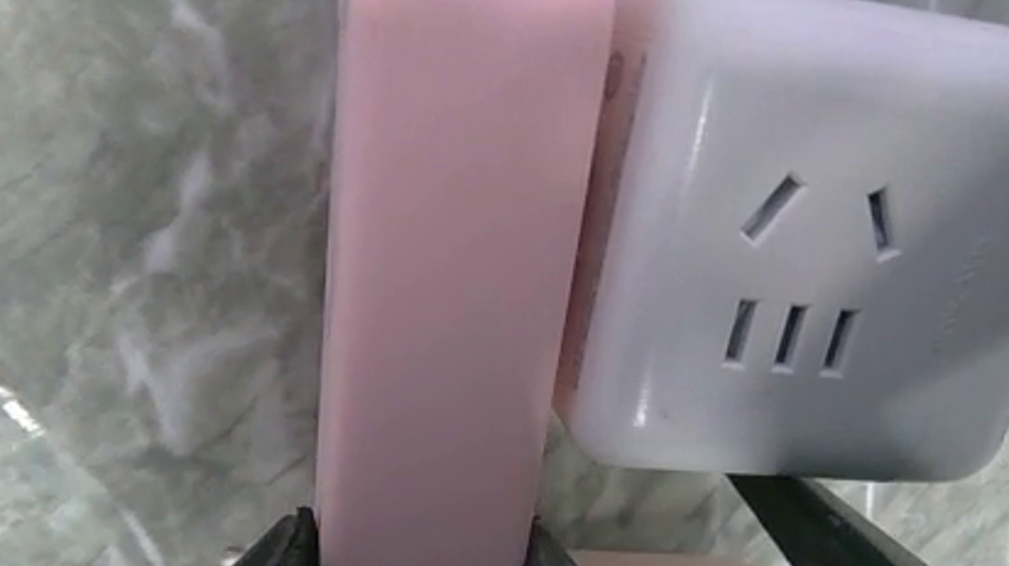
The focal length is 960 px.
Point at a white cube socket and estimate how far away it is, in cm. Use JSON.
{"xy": [846, 197], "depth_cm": 10.4}
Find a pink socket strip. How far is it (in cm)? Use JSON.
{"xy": [476, 33], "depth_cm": 9.7}
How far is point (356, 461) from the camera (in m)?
0.12
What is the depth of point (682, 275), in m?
0.10
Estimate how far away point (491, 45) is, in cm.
9.7
